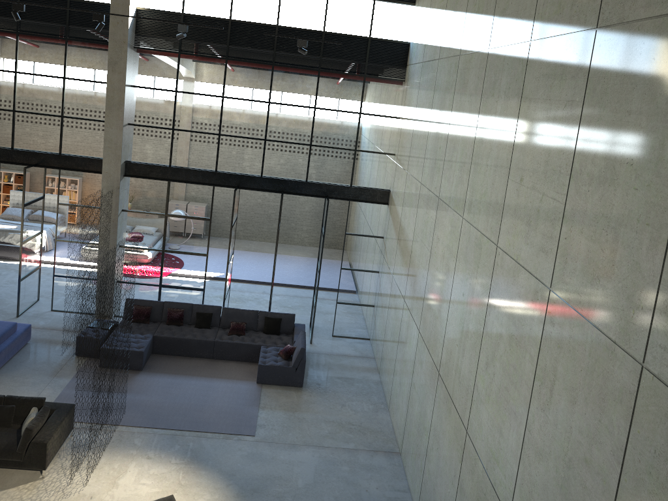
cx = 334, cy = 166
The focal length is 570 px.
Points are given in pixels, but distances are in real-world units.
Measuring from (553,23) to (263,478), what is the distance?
25.5 ft

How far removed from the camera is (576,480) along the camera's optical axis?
4333 millimetres

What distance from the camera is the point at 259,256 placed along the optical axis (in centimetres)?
1984

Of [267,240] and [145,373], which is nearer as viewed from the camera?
[145,373]

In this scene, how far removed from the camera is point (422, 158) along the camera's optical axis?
10.8 meters

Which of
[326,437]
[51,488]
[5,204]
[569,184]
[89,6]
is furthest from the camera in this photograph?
[5,204]

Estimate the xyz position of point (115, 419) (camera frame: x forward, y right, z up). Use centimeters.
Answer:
(940, -359, -414)

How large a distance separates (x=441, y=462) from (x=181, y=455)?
14.0 ft

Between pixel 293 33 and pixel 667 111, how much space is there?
10362mm

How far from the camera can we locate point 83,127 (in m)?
13.3

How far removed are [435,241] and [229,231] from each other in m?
13.9

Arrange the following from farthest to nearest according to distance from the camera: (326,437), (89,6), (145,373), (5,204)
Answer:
(5,204)
(89,6)
(145,373)
(326,437)

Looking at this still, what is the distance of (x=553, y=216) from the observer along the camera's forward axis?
519cm

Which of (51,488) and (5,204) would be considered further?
(5,204)

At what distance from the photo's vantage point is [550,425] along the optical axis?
4825mm

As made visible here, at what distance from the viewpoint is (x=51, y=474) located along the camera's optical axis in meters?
8.43

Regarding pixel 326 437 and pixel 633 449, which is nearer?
pixel 633 449

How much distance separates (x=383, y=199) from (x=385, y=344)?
3.41 m

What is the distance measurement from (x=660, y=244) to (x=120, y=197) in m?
12.0

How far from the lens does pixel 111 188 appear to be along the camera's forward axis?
13.2 metres

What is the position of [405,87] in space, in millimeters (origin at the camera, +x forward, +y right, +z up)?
(13370, 1668, 1864)

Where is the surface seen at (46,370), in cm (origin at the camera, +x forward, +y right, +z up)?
(1121, -563, -398)

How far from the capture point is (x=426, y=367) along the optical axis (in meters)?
8.87
